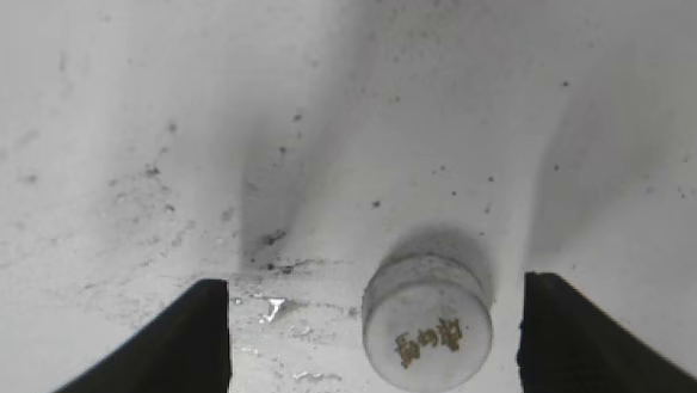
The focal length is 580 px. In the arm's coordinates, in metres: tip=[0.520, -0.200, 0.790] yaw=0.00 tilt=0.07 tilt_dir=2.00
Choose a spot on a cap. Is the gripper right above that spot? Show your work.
Cap: pixel (427, 324)
Going straight down, the gripper lands at: (379, 312)
Error right in the picture ~ 0.011 m
Error up in the picture ~ -0.002 m
Picture right, in the arm's axes = (cos(yaw), sin(yaw)) = (cos(0.00), sin(0.00)) = (1.000, 0.000)
Picture up, in the arm's axes = (-sin(yaw), cos(yaw)) = (0.000, 1.000)
Move = error right * picture right + error up * picture up = 0.011 * (1.000, 0.000) + (-0.002) * (0.000, 1.000) = (0.011, -0.002) m
Goal = tip + move = (0.520, -0.200) + (0.011, -0.002) = (0.531, -0.202) m
Distance to move = sqrt(0.011**2 + (-0.002)**2) = 0.011 m
Lined up (within 0.02 m)? 0.011 < 0.02, so yes
